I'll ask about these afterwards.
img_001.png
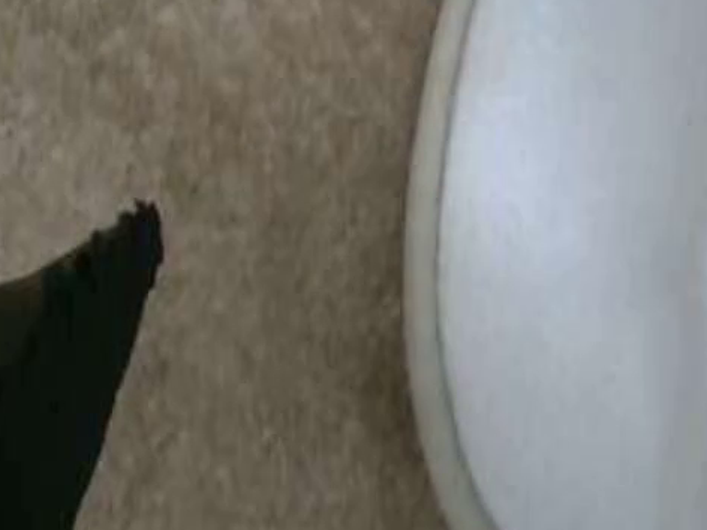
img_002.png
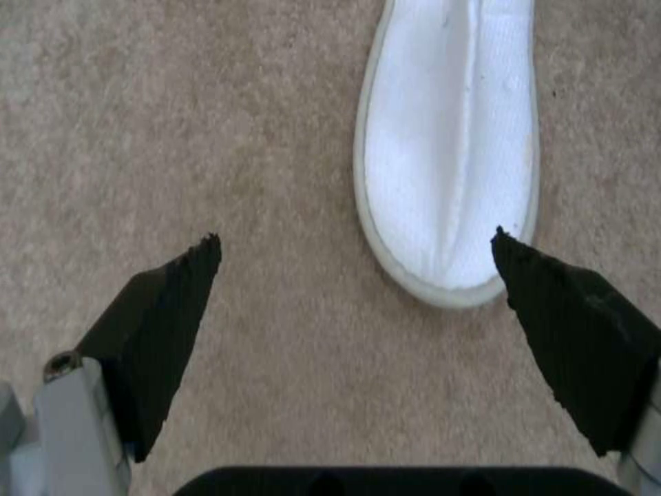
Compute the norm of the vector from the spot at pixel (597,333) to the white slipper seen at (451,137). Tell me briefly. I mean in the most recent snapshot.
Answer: roughly 13.8cm
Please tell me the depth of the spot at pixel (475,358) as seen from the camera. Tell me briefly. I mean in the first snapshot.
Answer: Roughly 14.6cm.
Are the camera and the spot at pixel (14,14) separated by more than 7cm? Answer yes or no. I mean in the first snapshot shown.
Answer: Yes
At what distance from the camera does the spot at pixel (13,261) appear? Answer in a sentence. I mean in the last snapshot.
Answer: It's about 20.5cm away.
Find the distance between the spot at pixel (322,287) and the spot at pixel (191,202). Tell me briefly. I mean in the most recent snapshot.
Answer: 9.3cm
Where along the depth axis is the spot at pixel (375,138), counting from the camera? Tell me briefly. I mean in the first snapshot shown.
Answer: 16.1cm, roughly.
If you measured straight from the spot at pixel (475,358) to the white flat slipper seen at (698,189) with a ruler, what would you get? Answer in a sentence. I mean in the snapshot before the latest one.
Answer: I'd say 5.1cm.
